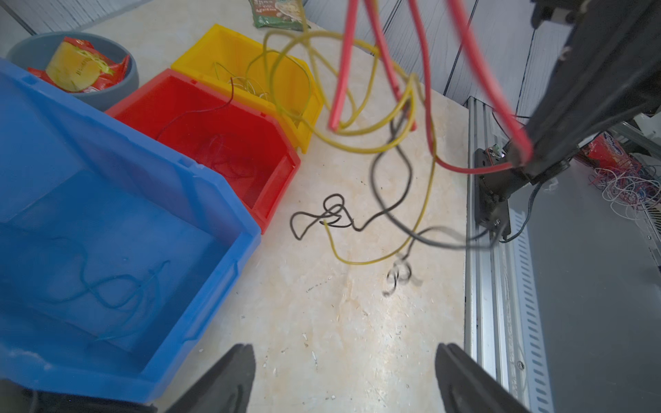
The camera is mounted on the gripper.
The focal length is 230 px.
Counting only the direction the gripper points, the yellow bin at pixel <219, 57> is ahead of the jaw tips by 0.347 m.
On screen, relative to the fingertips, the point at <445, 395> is lower.
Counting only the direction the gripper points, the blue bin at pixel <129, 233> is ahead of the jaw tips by 0.155 m.
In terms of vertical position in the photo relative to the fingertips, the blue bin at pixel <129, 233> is further up.
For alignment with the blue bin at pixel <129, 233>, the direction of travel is left.
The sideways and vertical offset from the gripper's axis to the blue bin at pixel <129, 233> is 0.227 m to the left and 0.038 m down.
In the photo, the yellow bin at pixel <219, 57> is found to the left of the gripper.
